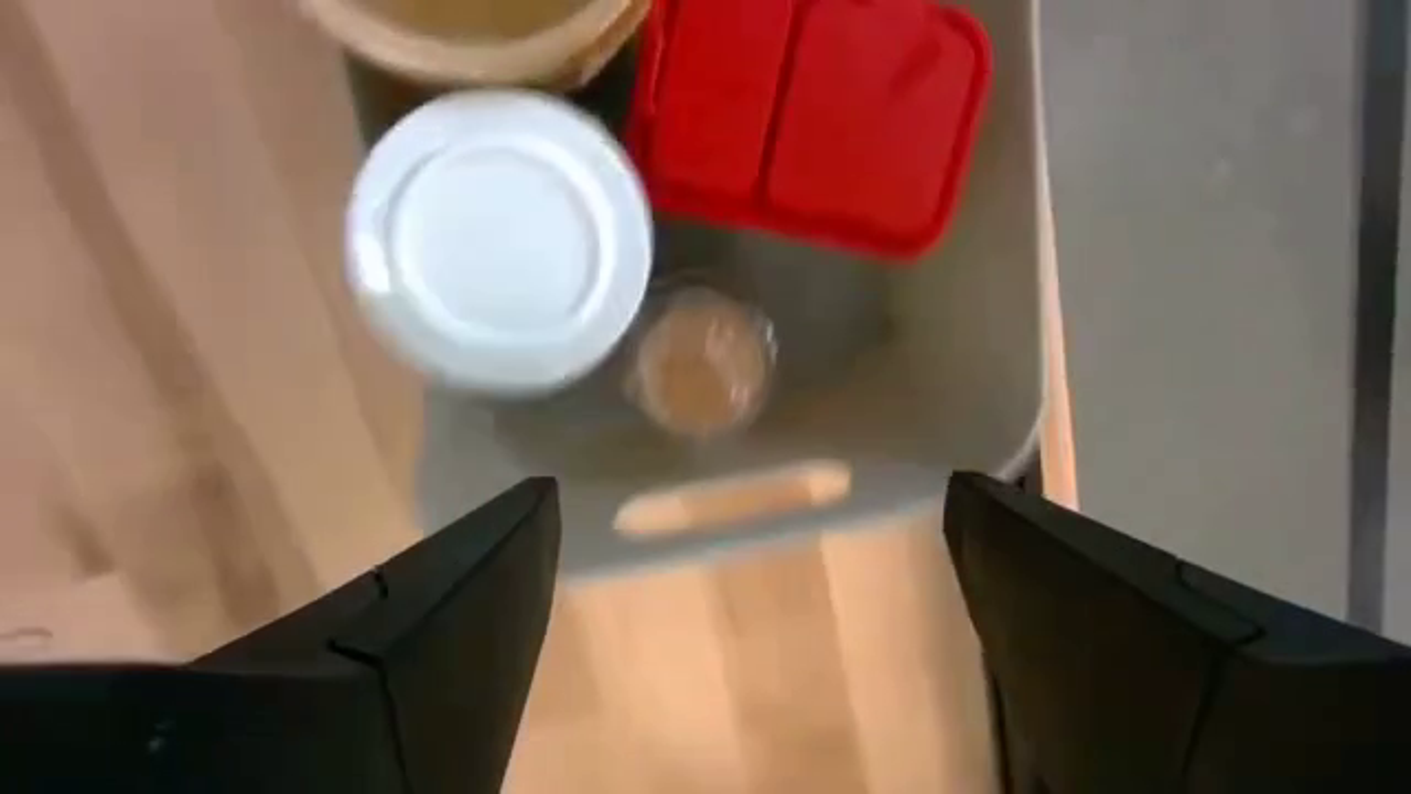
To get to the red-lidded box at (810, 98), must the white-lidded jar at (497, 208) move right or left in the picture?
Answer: right
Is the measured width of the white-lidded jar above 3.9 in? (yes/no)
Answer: No
